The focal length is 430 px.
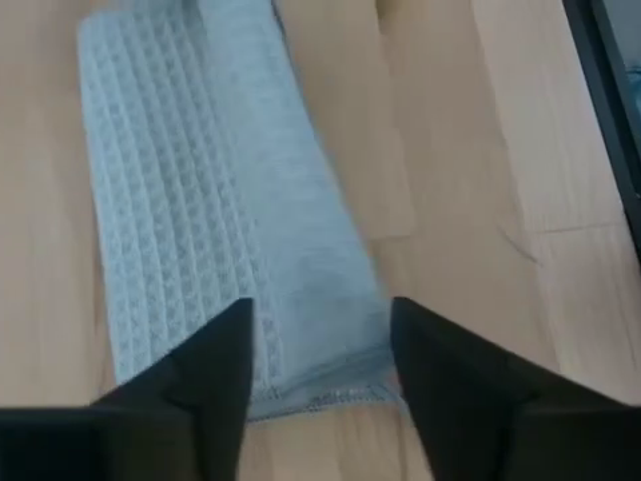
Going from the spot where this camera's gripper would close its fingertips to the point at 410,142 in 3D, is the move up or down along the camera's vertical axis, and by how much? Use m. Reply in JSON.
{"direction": "up", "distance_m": 0.063}

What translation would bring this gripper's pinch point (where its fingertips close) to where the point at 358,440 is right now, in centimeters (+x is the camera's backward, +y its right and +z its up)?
(-5.6, 1.3, -5.6)

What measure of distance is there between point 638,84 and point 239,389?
8.83 inches

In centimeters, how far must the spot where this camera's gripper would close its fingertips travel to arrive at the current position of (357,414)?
7.6

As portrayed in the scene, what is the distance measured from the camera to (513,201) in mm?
191

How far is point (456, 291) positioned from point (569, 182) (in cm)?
7.0

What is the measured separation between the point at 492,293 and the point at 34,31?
0.790 ft

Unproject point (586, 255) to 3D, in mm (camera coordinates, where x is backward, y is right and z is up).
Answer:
(-187, 110, -6)

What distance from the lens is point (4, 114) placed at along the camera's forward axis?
0.186 metres

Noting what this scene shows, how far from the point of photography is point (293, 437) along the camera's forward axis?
164mm

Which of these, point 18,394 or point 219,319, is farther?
point 18,394

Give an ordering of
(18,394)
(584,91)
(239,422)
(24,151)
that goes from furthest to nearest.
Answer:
(584,91) > (24,151) > (18,394) > (239,422)

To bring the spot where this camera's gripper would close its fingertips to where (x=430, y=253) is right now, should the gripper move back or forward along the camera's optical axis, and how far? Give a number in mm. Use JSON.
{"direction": "forward", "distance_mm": 74}

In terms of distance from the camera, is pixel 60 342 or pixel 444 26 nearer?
pixel 60 342

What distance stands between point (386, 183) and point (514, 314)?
0.244ft

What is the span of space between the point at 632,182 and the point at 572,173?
2.5 centimetres

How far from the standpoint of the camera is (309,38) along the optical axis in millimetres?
203

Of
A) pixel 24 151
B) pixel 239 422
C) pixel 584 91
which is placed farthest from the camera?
pixel 584 91

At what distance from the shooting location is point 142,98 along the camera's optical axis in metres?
0.186

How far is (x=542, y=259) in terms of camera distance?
0.186 metres

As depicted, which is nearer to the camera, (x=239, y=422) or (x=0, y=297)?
(x=239, y=422)

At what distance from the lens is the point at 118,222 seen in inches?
6.89

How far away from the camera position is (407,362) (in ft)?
0.310

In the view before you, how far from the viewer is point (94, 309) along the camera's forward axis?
17.0 centimetres

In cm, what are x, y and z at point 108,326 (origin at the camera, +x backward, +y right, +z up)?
(-16.8, -8.6, -3.5)

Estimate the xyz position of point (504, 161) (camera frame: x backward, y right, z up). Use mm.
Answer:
(-195, 79, 34)
